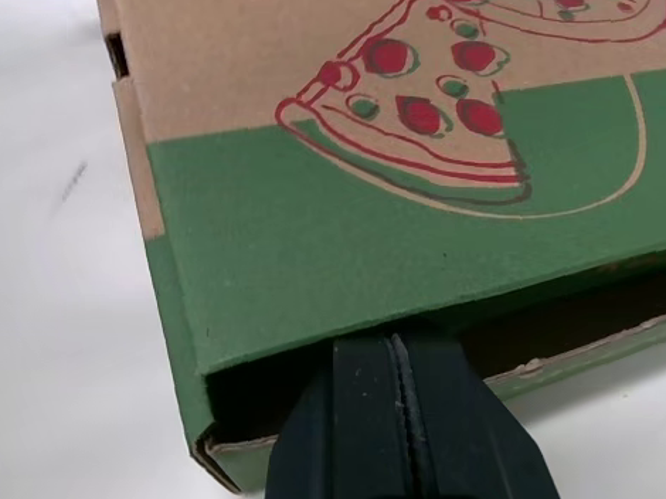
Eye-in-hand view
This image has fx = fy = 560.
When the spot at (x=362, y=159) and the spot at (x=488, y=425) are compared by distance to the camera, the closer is the spot at (x=488, y=425).
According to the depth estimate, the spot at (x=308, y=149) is 10.6 centimetres from the camera.
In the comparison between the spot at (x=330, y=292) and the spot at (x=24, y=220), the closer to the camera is the spot at (x=330, y=292).
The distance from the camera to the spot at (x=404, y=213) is 9.9 centimetres.
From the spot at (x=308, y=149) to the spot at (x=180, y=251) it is 3.1 centimetres.
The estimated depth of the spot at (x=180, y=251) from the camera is 9.2 centimetres.
